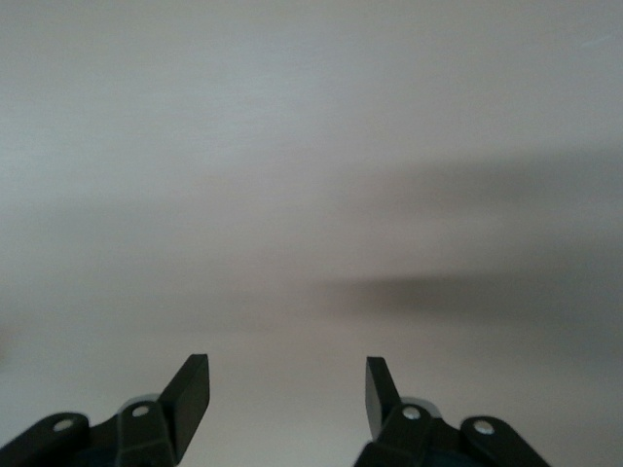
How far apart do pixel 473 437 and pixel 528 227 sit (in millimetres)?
184

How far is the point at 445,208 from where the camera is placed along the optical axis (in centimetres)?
25.1

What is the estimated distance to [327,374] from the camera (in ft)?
0.993

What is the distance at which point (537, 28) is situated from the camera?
0.706ft

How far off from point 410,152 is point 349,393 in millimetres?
194

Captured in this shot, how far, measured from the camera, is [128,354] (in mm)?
339

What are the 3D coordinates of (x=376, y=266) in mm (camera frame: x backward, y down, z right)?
(-271, 22, 45)

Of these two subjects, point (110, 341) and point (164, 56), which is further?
point (110, 341)

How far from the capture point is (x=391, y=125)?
0.245m

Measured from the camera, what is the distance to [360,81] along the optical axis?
24.1 cm

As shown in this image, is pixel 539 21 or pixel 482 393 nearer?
pixel 539 21

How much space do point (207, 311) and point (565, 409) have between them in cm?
28.0

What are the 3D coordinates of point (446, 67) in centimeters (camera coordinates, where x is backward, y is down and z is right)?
(-23.0, -10.3, 8.1)

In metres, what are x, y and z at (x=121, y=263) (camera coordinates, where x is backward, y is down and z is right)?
(-0.315, 0.024, -0.162)

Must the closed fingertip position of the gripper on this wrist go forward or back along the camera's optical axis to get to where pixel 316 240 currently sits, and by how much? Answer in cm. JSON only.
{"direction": "forward", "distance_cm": 11.2}

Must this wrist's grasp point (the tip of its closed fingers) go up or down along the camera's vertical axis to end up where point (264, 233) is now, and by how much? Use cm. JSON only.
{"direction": "up", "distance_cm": 6.1}

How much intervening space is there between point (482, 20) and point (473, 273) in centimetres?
15.8

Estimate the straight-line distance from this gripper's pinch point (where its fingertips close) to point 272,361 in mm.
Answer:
155

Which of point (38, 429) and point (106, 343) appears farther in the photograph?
point (106, 343)

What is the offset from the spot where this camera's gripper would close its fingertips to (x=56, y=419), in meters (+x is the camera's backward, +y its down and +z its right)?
(0.063, -0.010, -0.059)

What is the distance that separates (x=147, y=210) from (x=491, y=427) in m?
0.275

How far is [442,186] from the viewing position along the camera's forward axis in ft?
0.814

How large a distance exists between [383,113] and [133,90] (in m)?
0.181

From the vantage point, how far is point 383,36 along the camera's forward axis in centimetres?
23.2

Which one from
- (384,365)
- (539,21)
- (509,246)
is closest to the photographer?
(384,365)

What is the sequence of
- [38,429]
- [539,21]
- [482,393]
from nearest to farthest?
[38,429] → [539,21] → [482,393]

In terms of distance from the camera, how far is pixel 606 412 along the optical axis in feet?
0.873
